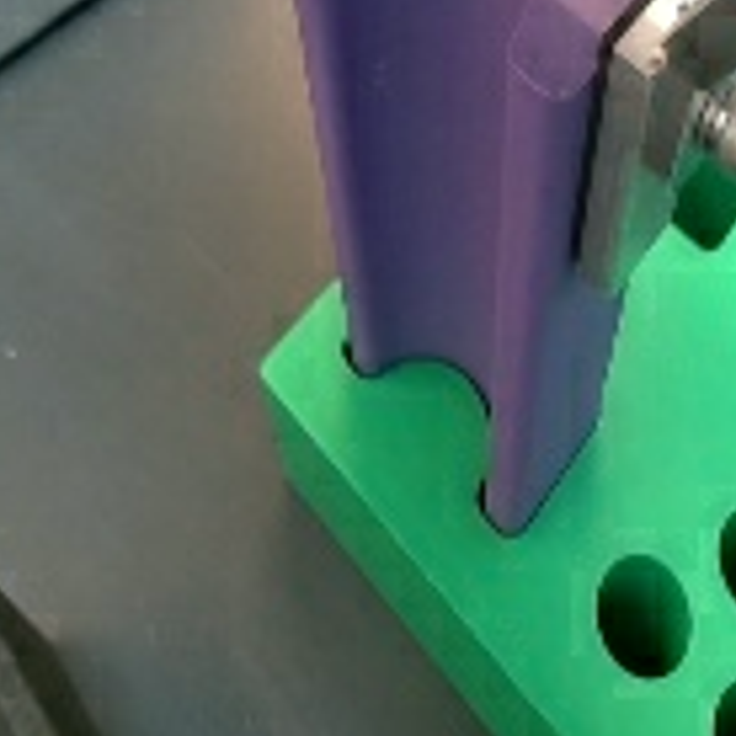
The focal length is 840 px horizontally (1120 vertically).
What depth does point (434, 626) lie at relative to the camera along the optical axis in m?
0.228

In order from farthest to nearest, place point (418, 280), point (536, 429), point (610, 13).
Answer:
point (418, 280), point (536, 429), point (610, 13)

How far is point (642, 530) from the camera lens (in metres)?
0.208

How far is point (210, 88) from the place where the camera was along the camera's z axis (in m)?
0.339

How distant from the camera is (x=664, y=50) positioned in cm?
10.1

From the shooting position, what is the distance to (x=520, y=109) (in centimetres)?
10.9

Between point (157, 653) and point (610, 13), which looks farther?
point (157, 653)

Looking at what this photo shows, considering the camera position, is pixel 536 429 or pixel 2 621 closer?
pixel 536 429

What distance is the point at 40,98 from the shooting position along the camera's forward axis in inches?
13.54

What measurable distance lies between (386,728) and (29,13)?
263 mm

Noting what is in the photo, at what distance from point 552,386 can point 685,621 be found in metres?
0.076

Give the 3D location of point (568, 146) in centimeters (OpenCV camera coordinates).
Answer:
(2.7, -2.2, 11.0)

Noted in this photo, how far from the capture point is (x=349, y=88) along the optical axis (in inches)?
5.88

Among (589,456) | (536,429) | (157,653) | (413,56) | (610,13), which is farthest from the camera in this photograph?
(157,653)

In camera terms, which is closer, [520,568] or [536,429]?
[536,429]

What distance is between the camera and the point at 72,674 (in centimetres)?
25.6

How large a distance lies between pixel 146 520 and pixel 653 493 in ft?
0.510

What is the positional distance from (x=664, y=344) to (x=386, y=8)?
12.5 cm

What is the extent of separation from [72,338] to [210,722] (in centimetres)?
11.4

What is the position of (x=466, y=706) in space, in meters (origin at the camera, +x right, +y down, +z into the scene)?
(0.029, 0.072, 0.243)

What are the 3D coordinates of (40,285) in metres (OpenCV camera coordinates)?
(-0.118, -0.023, 0.308)

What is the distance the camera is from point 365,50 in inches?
5.67

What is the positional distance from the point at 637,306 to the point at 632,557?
5.5 centimetres
